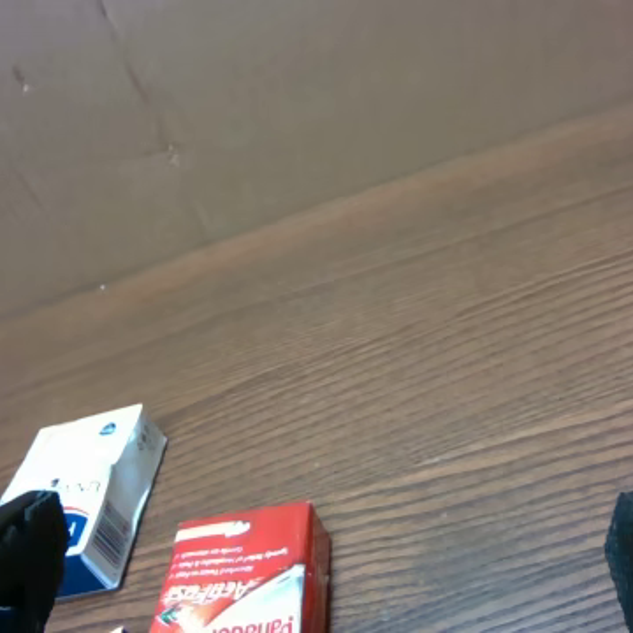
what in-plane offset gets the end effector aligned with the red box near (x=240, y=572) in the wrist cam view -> To aim the arm at the red box near (x=240, y=572), jog it 4.0 centimeters left and 13.5 centimeters down.
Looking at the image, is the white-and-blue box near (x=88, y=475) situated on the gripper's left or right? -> From the hand's current position, the white-and-blue box near (x=88, y=475) is to the left.
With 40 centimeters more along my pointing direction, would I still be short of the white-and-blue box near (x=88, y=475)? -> No
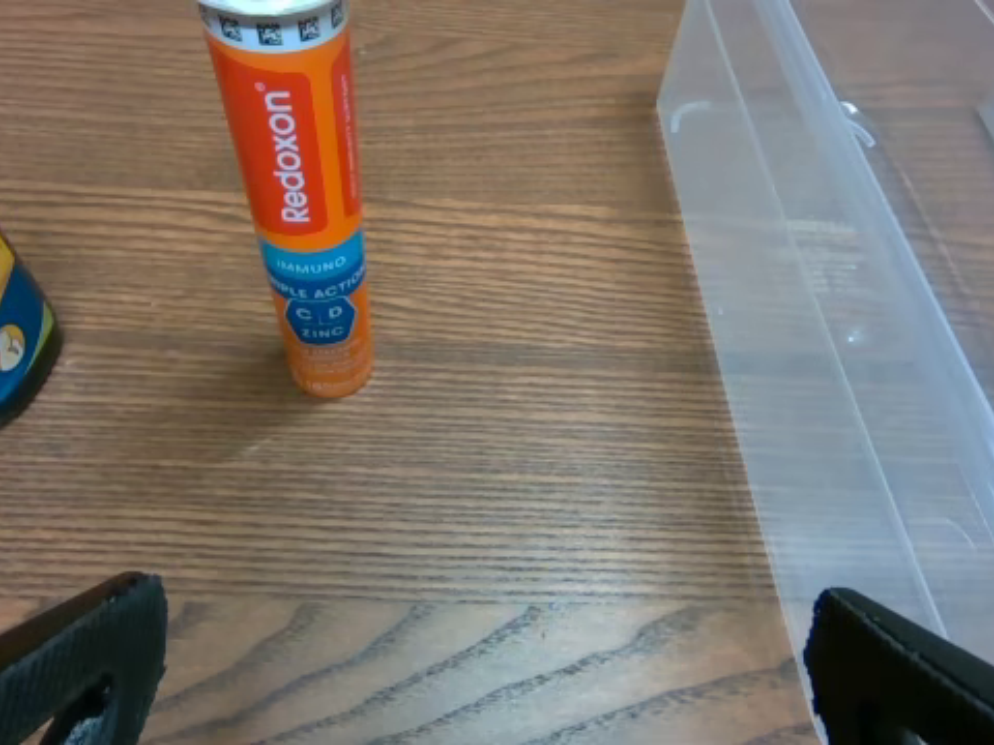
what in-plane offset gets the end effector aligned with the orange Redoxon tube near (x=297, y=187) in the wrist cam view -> To aim the arm at the orange Redoxon tube near (x=297, y=187), jog it 4.1 centimeters left and 4.4 centimeters up.
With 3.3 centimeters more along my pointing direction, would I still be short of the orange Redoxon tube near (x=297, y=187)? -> Yes
